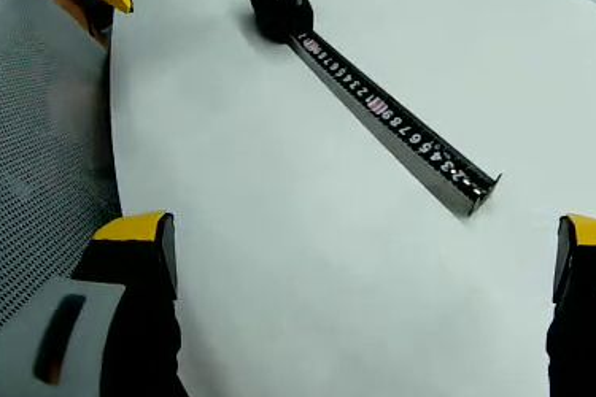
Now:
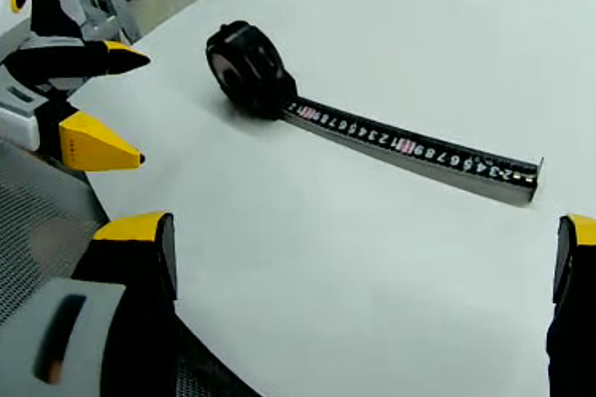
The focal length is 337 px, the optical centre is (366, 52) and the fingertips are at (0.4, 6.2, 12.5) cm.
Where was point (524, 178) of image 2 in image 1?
[473, 187]
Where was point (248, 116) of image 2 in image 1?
[260, 32]
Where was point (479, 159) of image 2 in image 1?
[439, 148]
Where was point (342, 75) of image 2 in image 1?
[364, 26]
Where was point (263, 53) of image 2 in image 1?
out of view
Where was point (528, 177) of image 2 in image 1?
[478, 188]
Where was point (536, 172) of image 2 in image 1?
[489, 187]
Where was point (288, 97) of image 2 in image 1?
[302, 27]
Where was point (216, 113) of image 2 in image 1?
[237, 20]
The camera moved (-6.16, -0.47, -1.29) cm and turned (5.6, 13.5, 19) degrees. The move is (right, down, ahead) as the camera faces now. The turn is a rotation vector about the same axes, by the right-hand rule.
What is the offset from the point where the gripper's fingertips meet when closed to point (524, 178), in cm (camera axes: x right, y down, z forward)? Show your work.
Match in image 1: (473, 187)
Lens distortion: too large to triangulate
Estimated depth ≈ 20.1 cm
Right of the camera ≈ 10.8 cm
Down from the camera ≈ 8.6 cm
From the fingertips = (right, down, depth) − fingertips = (10.8, 8.6, 20.1) − (0.4, 6.2, 12.5) = (10.4, 2.4, 7.6) cm
Would the fingertips close on that exact spot? no
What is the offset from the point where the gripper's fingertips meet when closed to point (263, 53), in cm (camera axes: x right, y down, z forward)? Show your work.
Match in image 1: out of view, so can't triangulate
Estimated depth ≈ 29.1 cm
Right of the camera ≈ -9.2 cm
Down from the camera ≈ 0.1 cm
From the fingertips = (right, down, depth) − fingertips = (-9.2, 0.1, 29.1) − (0.4, 6.2, 12.5) = (-9.6, -6.1, 16.6) cm
Would the fingertips close on that exact spot? no
